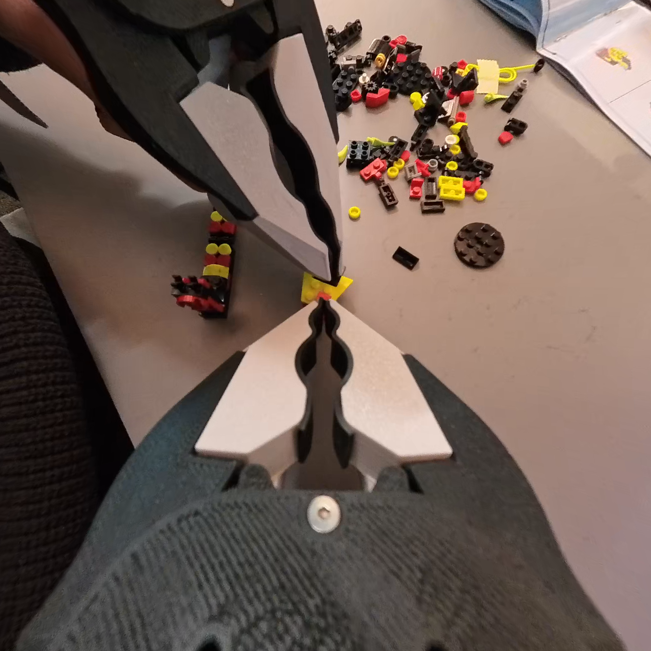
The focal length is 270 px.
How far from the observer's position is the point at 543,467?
153 millimetres

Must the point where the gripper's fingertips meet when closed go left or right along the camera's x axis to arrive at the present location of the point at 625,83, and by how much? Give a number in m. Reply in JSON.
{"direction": "right", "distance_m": 0.233}

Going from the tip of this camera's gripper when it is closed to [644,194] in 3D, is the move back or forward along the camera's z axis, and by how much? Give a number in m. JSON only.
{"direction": "forward", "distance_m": 0.038}

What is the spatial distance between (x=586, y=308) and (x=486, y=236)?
7.6cm

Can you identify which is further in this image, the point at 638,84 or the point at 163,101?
the point at 638,84

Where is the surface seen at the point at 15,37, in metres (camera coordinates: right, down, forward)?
(-0.101, -0.094, 0.090)

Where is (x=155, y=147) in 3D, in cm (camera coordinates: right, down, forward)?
(-5.2, -5.5, 8.4)

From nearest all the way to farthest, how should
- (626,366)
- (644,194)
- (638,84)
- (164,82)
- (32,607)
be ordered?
(164,82)
(32,607)
(626,366)
(644,194)
(638,84)

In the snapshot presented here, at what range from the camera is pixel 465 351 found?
0.554 ft

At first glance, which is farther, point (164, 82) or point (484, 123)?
point (484, 123)

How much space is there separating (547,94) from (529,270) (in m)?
0.153

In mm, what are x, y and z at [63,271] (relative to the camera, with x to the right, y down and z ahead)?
(-179, -37, 186)

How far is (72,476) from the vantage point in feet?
0.431

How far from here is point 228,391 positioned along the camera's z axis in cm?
8.0

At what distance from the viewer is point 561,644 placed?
3.7cm

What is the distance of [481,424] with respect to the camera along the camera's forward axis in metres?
0.071

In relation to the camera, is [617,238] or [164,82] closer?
[164,82]

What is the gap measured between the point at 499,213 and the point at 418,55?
0.150 m

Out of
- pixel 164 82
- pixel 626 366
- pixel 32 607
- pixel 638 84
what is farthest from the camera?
pixel 638 84

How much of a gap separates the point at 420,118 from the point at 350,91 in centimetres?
6.0

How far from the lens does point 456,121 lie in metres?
0.208

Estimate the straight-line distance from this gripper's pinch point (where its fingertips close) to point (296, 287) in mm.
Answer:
36

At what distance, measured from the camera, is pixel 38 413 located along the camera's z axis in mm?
128

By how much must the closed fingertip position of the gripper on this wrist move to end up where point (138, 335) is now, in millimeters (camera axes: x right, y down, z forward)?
(-120, 21, 23)

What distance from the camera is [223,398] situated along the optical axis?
0.077 m

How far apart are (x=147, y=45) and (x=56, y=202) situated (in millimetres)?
193

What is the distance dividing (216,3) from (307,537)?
0.458 feet
